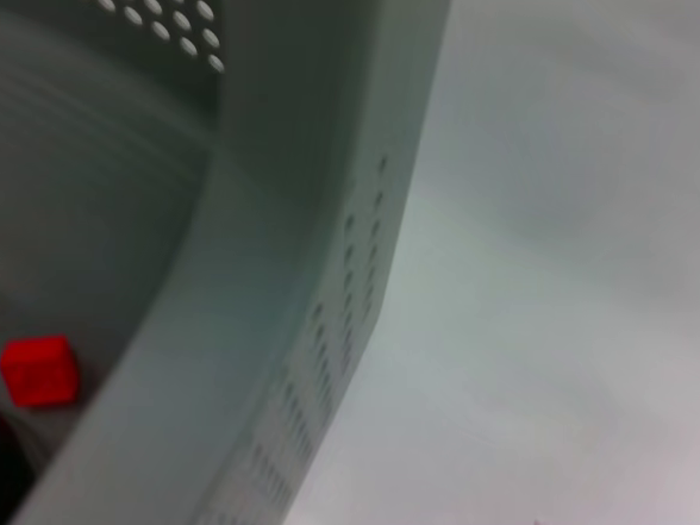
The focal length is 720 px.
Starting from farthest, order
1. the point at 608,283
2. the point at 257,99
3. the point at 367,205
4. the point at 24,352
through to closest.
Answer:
1. the point at 608,283
2. the point at 24,352
3. the point at 367,205
4. the point at 257,99

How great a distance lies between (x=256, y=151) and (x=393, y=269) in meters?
0.174

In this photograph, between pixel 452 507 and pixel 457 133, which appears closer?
pixel 452 507

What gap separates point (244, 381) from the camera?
0.050m

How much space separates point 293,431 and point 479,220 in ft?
0.368

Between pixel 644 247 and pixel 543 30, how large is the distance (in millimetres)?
83

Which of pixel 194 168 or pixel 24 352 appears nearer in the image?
pixel 24 352

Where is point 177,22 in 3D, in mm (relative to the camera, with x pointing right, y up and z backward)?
(-47, 66, -198)

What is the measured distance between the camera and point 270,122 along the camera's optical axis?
4.4 cm

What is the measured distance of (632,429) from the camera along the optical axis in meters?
0.202

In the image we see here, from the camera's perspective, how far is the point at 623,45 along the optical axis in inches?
9.78

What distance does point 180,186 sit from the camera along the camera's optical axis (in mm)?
226

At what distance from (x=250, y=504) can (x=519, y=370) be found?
0.106 m

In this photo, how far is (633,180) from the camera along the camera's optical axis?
23.0cm

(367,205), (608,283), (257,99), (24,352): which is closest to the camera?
(257,99)

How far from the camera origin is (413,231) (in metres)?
0.223

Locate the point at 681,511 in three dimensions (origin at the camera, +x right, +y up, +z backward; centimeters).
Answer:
(8.7, -6.6, -19.5)

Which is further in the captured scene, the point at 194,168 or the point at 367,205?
the point at 194,168

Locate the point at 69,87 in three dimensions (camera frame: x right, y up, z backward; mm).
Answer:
(-93, 58, -240)

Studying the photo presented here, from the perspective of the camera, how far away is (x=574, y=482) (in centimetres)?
19.7

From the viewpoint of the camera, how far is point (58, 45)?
0.242 meters

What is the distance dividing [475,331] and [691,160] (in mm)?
90

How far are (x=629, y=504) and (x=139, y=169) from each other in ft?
0.563
